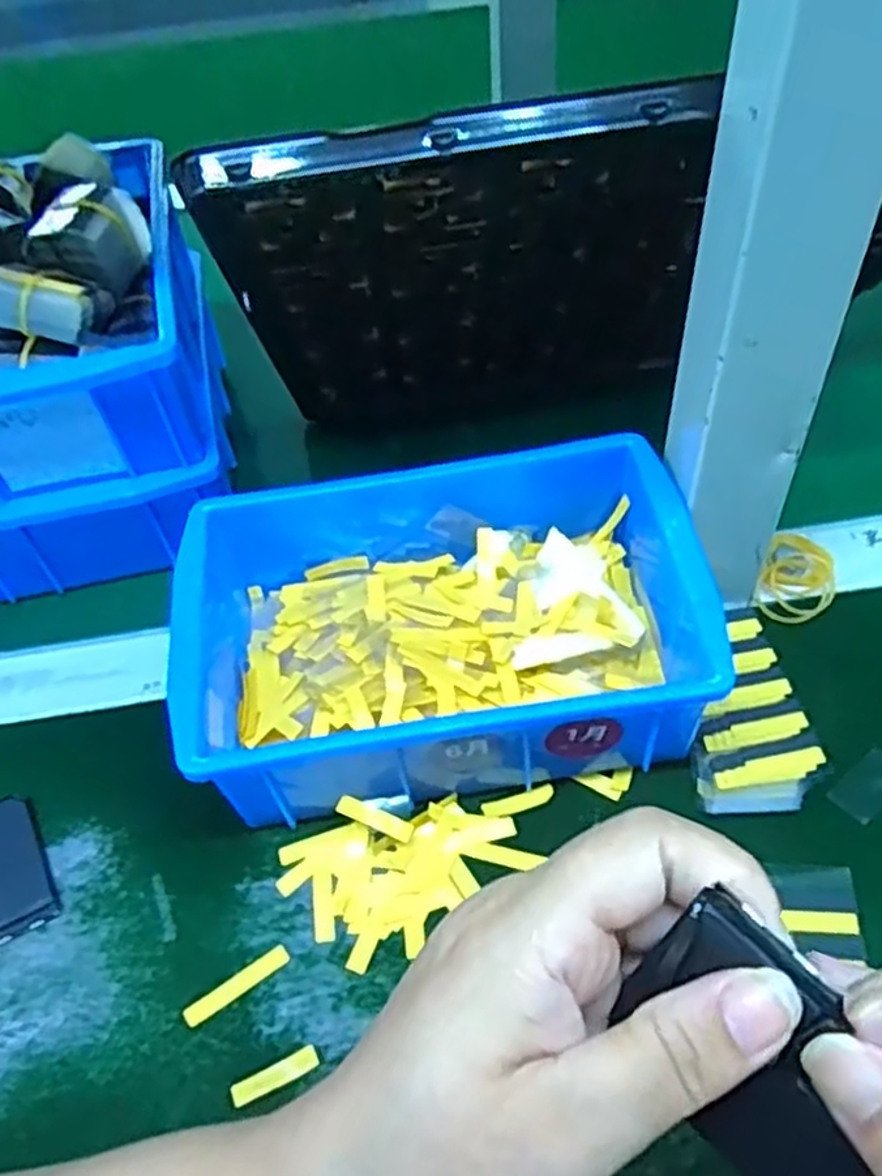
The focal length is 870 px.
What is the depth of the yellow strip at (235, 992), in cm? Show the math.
Edges: (184, 1022), (287, 951)
Real size ≈ 4.5 cm
Size in the image = √((287 − 184)² + (1022 − 951)²) = 125 px
Depth = focal length × real size / size in the image = 870 × 4.5 / 125 = 31.3 cm
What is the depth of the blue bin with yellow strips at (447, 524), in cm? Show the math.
Edges: (166, 675), (717, 585)
Real size ≈ 23.1 cm
Size in the image = √((717 − 166)² + (675 − 585)²) = 558 px
Depth = focal length × real size / size in the image = 870 × 23.1 / 558 = 36.0 cm
